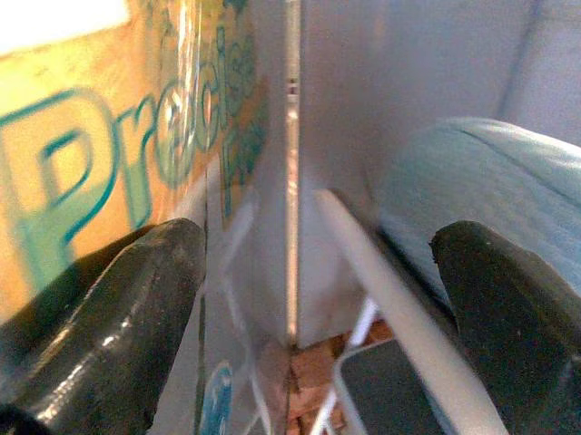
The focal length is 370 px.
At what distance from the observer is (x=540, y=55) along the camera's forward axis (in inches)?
23.68

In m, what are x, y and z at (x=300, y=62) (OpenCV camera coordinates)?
(0.012, -0.201, 0.481)

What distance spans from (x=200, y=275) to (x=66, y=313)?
0.115ft

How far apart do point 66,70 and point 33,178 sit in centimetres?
2.1

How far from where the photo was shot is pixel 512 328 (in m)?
0.069

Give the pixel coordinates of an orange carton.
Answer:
(110,136)

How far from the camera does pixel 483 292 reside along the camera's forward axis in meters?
0.079

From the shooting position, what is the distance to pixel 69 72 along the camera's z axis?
69 mm

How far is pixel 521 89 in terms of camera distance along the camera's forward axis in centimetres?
64.0

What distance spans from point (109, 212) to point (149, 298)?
0.030 metres

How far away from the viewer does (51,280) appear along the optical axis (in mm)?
72

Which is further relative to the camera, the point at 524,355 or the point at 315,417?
the point at 315,417

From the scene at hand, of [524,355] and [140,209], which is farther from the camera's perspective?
[140,209]

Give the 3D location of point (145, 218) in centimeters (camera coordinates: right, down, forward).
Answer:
(-4.0, 0.1, 9.9)

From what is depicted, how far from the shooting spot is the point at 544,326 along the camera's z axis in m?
0.062

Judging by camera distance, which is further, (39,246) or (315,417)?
(315,417)

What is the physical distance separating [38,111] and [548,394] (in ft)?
0.332

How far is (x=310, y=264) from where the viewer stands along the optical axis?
0.689 meters
